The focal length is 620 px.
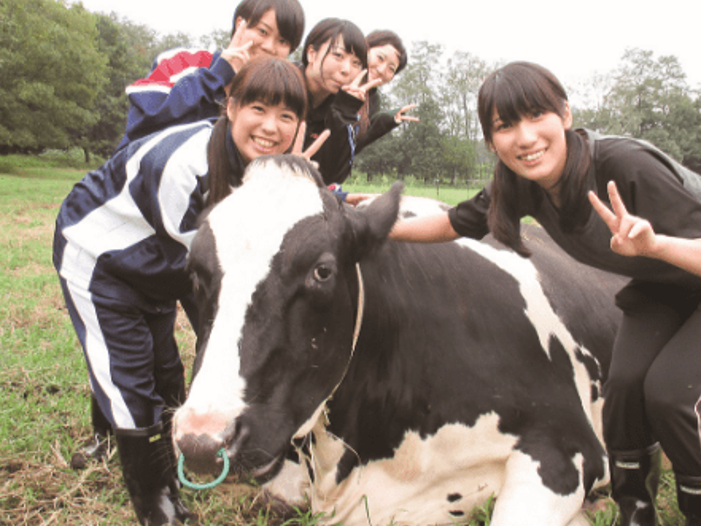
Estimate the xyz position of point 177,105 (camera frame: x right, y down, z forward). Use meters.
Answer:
(-0.81, -0.74, 2.97)

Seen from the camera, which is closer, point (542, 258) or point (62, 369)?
point (542, 258)

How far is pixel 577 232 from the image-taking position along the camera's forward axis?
239 cm

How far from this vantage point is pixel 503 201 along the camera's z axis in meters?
2.51

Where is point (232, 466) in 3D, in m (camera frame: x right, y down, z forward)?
(-0.33, 0.58, 1.79)

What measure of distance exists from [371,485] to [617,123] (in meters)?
59.3

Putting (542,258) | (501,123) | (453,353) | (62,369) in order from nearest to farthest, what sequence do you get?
(501,123), (453,353), (542,258), (62,369)

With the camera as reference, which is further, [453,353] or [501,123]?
[453,353]

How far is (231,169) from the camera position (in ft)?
8.70

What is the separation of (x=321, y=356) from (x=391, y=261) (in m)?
0.82

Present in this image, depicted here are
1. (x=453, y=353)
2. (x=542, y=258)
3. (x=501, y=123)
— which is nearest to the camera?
(x=501, y=123)

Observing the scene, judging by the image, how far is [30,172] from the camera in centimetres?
3203

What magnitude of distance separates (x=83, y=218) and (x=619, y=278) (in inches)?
116

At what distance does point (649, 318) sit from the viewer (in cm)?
242

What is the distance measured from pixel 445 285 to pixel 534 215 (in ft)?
1.78

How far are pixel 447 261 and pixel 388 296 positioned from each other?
1.51ft

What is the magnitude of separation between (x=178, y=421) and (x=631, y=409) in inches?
64.5

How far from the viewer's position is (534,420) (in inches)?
103

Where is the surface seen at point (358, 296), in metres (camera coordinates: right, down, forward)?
(0.03, 0.13, 2.40)

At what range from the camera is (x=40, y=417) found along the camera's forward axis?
12.0ft

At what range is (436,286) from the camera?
9.42 ft

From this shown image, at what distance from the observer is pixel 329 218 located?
2213mm
